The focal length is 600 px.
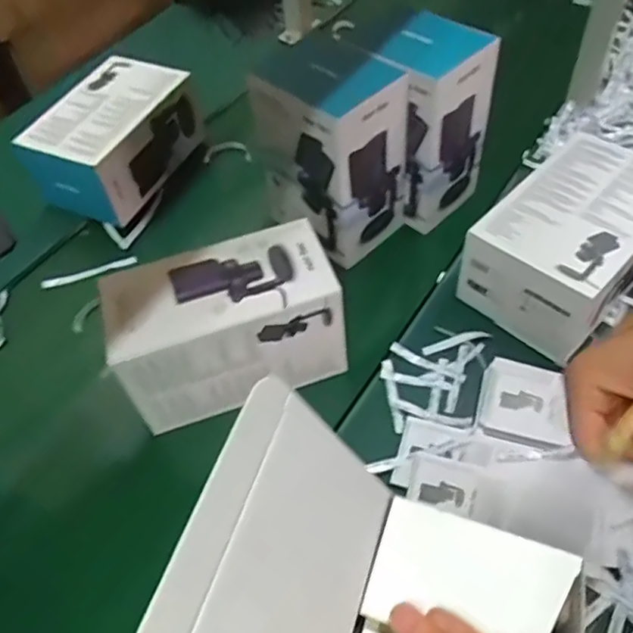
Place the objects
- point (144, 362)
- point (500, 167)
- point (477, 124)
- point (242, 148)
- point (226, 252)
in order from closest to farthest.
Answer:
point (144, 362) → point (226, 252) → point (477, 124) → point (242, 148) → point (500, 167)

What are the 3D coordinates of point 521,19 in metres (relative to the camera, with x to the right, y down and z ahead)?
(0.417, -0.605, 1.215)

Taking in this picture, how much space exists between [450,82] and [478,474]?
1.364 feet

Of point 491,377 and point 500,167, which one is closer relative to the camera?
point 491,377

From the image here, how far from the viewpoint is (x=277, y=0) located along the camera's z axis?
45.25 inches

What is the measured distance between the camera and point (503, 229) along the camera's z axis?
64.7 centimetres

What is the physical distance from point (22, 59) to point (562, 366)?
1.092 metres

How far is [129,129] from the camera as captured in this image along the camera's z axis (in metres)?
0.802

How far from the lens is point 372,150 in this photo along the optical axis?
686 mm

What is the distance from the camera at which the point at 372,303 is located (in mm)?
912

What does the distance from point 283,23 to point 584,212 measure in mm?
726

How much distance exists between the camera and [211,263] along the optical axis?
614 millimetres

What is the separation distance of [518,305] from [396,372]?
15.6cm

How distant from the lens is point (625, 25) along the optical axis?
104.7cm

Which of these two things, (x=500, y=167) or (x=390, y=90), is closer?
(x=390, y=90)

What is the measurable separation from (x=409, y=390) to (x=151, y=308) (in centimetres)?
29.6

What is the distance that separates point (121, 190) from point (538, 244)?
550mm

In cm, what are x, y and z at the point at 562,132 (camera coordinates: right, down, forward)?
(37.0, -27.8, 89.9)

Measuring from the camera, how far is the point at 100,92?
2.809 ft

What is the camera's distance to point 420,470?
0.603 metres

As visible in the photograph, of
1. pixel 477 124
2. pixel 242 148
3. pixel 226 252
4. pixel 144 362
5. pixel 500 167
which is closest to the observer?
pixel 144 362

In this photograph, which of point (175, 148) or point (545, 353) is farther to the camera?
point (175, 148)

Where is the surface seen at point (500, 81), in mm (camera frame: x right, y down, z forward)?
(420, -536, 1360)
